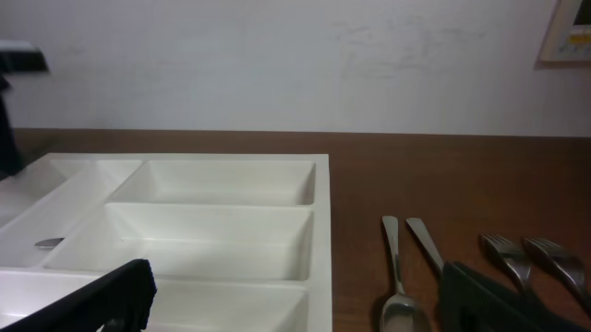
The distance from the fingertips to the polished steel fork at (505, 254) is 309 millimetres.
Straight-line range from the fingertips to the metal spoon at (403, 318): 214 millimetres.
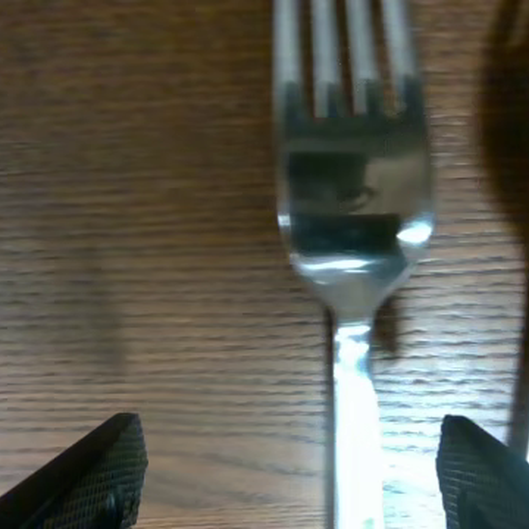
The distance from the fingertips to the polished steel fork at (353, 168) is 54 millimetres.
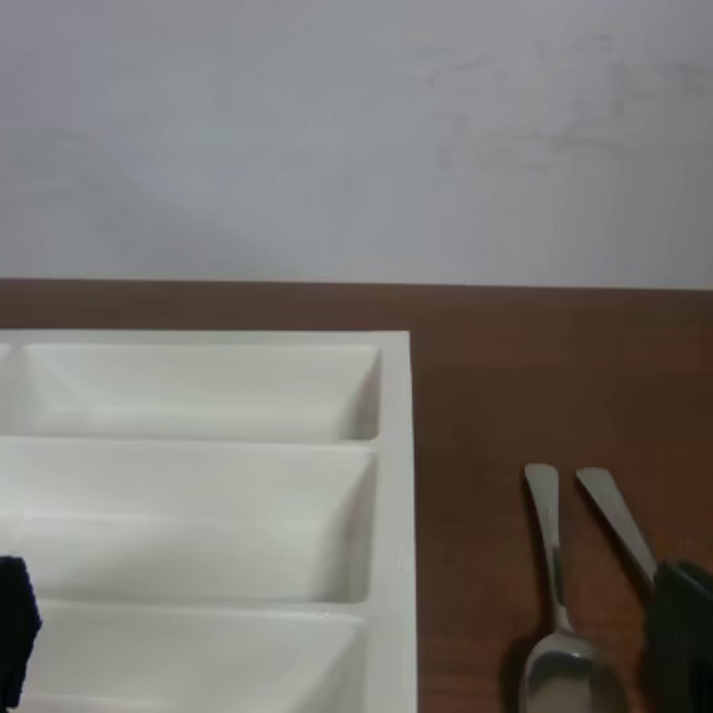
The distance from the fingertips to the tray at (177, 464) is 254 millimetres.
